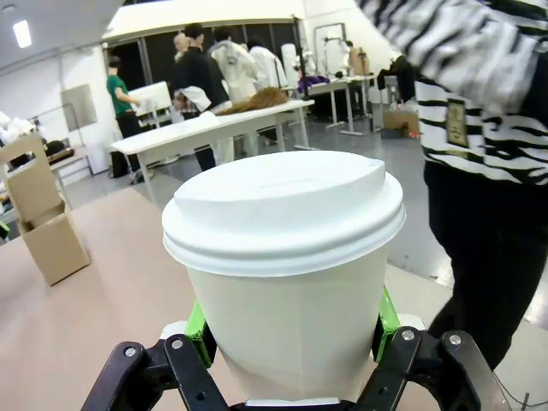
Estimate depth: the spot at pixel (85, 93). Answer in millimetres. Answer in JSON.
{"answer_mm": 4952}
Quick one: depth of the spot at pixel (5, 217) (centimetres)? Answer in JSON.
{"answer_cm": 138}
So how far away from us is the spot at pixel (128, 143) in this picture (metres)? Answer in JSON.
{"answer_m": 1.56}
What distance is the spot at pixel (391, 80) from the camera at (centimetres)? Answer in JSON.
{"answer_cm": 377}
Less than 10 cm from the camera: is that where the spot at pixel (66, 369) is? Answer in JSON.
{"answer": false}
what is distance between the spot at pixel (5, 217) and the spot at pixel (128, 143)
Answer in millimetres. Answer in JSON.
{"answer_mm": 944}
